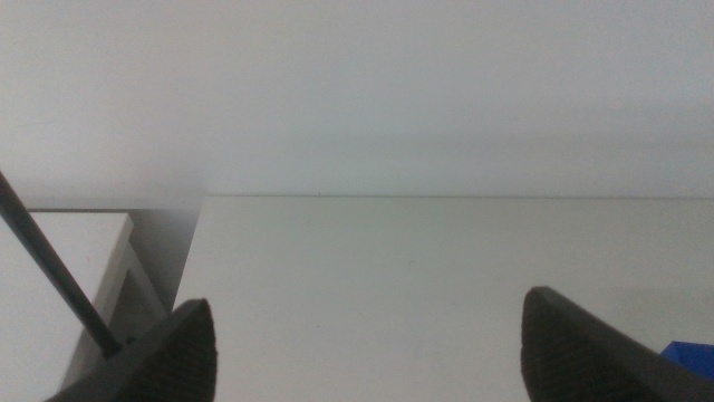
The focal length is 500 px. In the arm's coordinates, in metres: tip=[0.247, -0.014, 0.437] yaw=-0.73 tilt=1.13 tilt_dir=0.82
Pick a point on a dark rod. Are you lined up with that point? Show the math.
Dark rod: at (16, 216)
Spot straight below the gripper: below the image
Offset right in the image ≈ -0.284 m
Offset up in the image ≈ 0.229 m
Image right, in the arm's axes = (cos(yaw), sin(yaw)) = (cos(-0.73), sin(-0.73)) = (0.745, -0.667)
Image up, in the arm's axes = (-sin(yaw), cos(yaw)) = (0.667, 0.745)
Move = offset right × image right + offset up × image up = -0.284 × (0.745, -0.667) + 0.229 × (0.667, 0.745) = (-0.059, 0.360) m
New position = tip + move = (0.247, -0.014) + (-0.059, 0.360) = (0.188, 0.346) m
Length of the move = √((-0.059)² + 0.360²) = 0.365 m
Lined up (within 0.02 m)? 0.365 ≥ 0.02, so no
